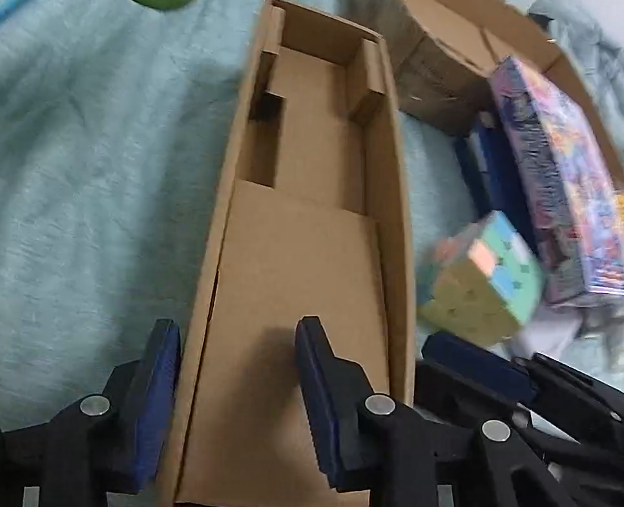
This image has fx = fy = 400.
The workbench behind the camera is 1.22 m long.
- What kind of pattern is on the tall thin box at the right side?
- A busy, multicoloured print
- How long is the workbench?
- 1.22 m
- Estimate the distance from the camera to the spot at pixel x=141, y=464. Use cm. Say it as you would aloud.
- Six centimetres
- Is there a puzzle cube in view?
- Yes, on the right
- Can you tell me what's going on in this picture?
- Dark gripper fingers hover over a long, shallow cardboard tray on a light blue cloth, with a puzzle cube, a colourful box and a larger cardboard box to the right.
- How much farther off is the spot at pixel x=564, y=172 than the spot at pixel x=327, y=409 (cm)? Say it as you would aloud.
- Sixteen centimetres
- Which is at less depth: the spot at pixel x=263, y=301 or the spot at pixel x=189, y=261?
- The spot at pixel x=263, y=301
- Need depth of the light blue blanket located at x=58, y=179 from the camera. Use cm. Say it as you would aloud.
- Sixteen centimetres
